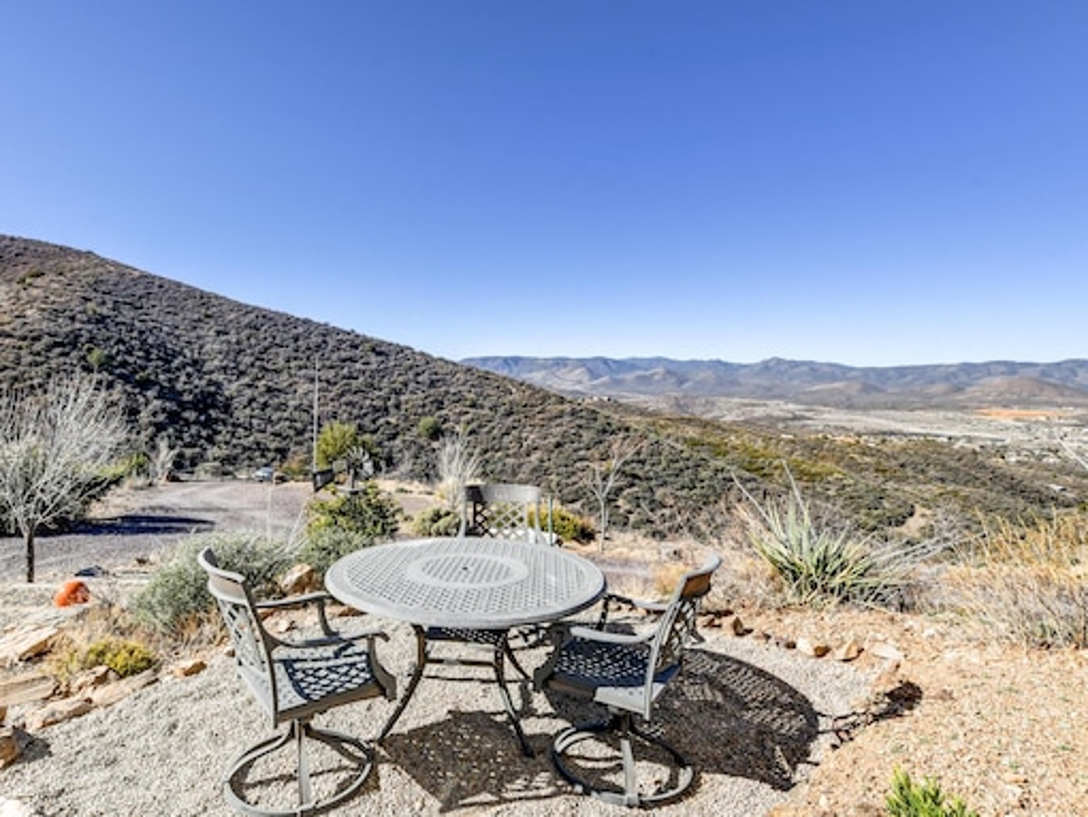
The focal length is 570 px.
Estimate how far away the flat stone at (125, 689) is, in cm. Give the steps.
Opposite edges: (91, 700), (158, 676)
Physical size ≈ 41.4 cm
Size in the image = sqrt((158 - 91)^2 + (700 - 676)^2) = 71 px
Distance from the camera = focal length * physical size / size in the image = 570 * 41.4 / 71 = 332.4 cm
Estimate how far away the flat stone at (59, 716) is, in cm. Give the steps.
Opposite edges: (24, 723), (92, 699)
Physical size ≈ 37.7 cm
Size in the image = sqrt((92 - 24)^2 + (723 - 699)^2) = 72 px
Distance from the camera = focal length * physical size / size in the image = 570 * 37.7 / 72 = 298.5 cm
